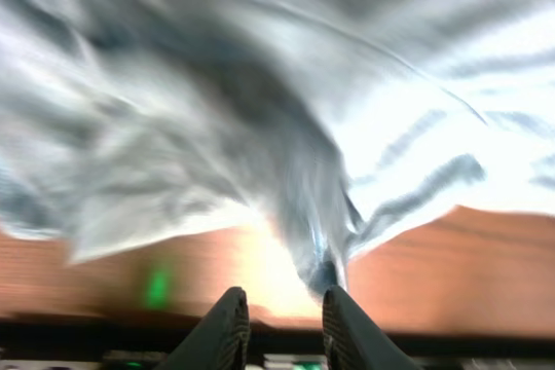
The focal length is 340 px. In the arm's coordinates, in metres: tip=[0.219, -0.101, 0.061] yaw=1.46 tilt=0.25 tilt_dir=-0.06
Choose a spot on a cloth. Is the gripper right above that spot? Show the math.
Cloth: pixel (176, 117)
Spot straight below the gripper: (282, 163)
Gap right in the picture ≈ -0.043 m
Gap up in the picture ≈ 0.021 m
Picture right, in the arm's axes = (cos(yaw), sin(yaw)) = (cos(1.46), sin(1.46)) = (0.111, 0.994)
Picture up, in the arm's axes = (-sin(yaw), cos(yaw)) = (-0.994, 0.111)
Move = gap right × picture right + gap up × picture up = -0.043 × (0.111, 0.994) + 0.021 × (-0.994, 0.111) = (-0.026, -0.040) m
Goal = tip + move = (0.219, -0.101) + (-0.026, -0.040) = (0.193, -0.141) m
Distance to move = √((-0.026)² + (-0.040)²) = 0.048 m
Lined up (within 0.02 m)? 0.048 ≥ 0.02, so no
